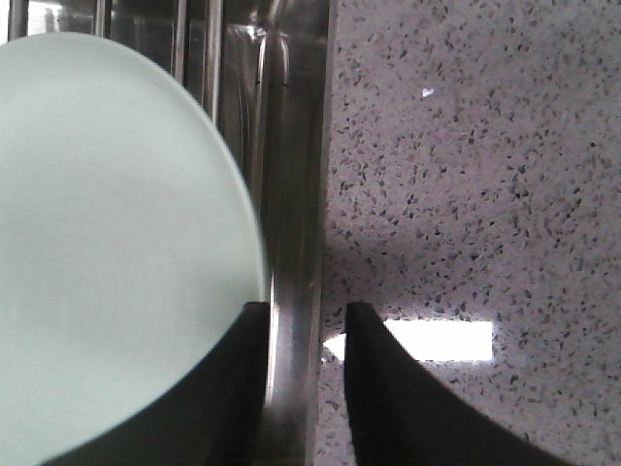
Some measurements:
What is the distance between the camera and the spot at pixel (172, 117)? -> Around 15.8 centimeters.
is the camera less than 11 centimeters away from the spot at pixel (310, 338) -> No.
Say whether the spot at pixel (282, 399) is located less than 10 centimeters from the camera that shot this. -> No.
